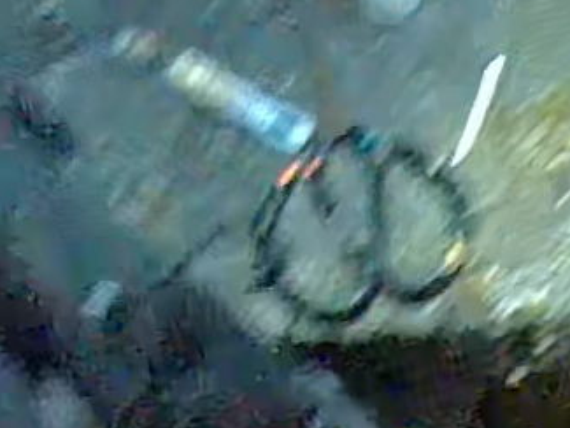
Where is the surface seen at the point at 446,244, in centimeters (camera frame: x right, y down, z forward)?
(7.4, 1.4, 44.4)

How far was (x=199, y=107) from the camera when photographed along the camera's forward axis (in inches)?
20.46

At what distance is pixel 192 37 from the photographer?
0.556 m

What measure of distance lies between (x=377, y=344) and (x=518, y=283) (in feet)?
0.226

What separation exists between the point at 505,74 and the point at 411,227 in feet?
0.356

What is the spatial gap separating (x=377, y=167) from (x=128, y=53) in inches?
6.24

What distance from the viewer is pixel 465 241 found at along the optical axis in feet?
1.456

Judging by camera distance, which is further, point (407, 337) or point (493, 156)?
point (493, 156)

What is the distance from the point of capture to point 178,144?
505mm

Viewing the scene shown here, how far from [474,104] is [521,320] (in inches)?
4.92

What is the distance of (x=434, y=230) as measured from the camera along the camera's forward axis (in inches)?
17.71

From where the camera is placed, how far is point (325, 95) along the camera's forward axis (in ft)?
1.704

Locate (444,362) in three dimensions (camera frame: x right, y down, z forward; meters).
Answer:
(0.070, 0.065, 0.426)

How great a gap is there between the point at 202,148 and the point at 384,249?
0.114 m

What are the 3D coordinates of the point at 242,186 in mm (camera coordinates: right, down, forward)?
(-20, -13, 483)

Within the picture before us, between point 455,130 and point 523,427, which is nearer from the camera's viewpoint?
point 523,427

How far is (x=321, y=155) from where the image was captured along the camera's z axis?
490mm

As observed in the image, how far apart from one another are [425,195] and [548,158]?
0.062m

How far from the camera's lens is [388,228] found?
45.6 cm

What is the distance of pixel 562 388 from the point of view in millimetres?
421
